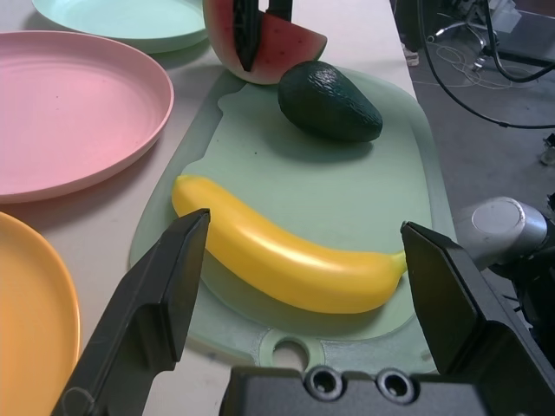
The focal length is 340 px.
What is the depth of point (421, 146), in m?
0.317
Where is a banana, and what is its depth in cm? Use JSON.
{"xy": [315, 277], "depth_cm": 17.7}
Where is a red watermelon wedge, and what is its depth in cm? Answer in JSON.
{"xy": [288, 43], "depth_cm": 29.9}
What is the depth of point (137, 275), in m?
0.086
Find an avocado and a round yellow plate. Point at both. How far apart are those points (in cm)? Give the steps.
Avocado: pixel (321, 100), depth ≈ 26.9 cm
Round yellow plate: pixel (39, 308), depth ≈ 16.5 cm
Difference across the image ≈ 20.1 cm
Depth difference = 26.9 − 16.5 = 10.4 cm
Distance = √(difference across the image² + depth difference²) = √(20.1² + 10.4²) = 22.6 cm
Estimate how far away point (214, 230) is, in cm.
18.6
